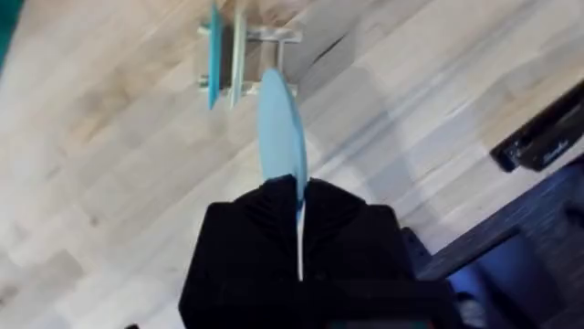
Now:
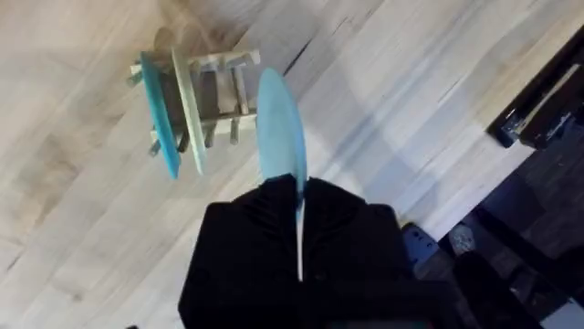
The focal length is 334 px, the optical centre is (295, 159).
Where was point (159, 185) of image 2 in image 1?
[191, 131]
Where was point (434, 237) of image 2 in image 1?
[428, 248]
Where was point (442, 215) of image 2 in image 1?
[438, 228]
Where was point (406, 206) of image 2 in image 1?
[405, 210]
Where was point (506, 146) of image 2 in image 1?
[508, 171]
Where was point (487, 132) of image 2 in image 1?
[490, 153]
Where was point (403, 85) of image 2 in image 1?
[419, 91]
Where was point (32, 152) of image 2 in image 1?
[101, 76]
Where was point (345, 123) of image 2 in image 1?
[362, 114]
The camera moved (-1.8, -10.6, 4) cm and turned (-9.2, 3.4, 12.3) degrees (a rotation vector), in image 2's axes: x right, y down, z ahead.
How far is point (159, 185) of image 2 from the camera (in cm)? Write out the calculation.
In image 1: (191, 131)
Lens distortion: small
Corrected for the turn = (191, 131) rotated by (9.2, -3.4, -12.3) degrees = (157, 101)
Disparity in y = 101 - 185 = -84 px
Pixels from centre = 101 - 159 = -58 px
Depth = (focal length * move down - pixels from centre * move ahead) / disparity = (334 * (-10.6) - (-58) * 4) / (-84) = (-3540.4 - (-232)) / (-84) = -3308.4 / (-84) = 39.4 cm
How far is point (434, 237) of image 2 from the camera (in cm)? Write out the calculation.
In image 1: (428, 248)
Lens distortion: small
Corrected for the turn = (428, 248) rotated by (9.2, -3.4, -12.3) degrees = (412, 165)
Disparity in y = 165 - 237 = -72 px
Pixels from centre = 165 - 159 = 6 px
Depth = (focal length * move down - pixels from centre * move ahead) / disparity = (334 * (-10.6) - 6 * 4) / (-72) = (-3540.4 - 24) / (-72) = -3564.4 / (-72) = 49.5 cm
